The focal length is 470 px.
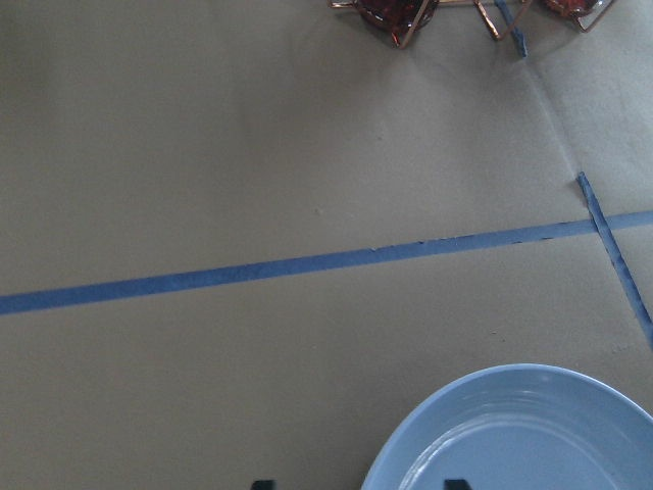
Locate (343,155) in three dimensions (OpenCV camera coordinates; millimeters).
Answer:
(10, -59, 304)

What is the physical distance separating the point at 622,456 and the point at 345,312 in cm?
15.9

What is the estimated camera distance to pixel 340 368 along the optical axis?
251 millimetres

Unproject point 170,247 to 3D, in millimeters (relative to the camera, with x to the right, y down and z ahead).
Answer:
(-85, 0, 259)

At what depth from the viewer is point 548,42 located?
1.258 ft

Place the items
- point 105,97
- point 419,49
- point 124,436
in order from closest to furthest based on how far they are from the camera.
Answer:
point 124,436 < point 105,97 < point 419,49

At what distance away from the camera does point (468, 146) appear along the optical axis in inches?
12.88

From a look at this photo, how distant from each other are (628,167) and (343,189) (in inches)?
8.61

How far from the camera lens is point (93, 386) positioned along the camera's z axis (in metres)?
0.225

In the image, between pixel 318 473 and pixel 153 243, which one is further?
pixel 153 243

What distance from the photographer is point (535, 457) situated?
0.242m

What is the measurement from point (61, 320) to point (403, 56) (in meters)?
0.280

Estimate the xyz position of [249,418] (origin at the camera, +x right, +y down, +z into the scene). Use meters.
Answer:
(-0.038, 0.083, 0.233)

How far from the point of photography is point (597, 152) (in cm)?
34.8

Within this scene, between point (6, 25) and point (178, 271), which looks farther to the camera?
point (6, 25)

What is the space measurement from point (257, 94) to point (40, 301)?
176 mm

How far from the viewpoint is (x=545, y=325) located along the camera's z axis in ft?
0.934

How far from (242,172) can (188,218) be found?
0.144 ft

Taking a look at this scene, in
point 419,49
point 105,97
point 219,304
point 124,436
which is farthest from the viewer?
point 419,49

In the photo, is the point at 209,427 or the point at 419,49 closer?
the point at 209,427

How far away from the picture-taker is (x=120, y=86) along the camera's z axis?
29.2 centimetres

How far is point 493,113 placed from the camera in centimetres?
34.3

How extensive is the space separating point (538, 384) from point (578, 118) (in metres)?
0.219
